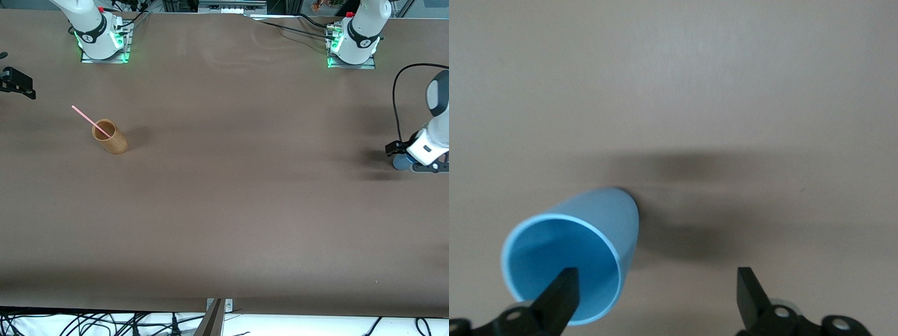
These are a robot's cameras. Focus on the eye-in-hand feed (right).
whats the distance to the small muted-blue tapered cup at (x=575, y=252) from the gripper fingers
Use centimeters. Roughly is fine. 11 cm, roughly.
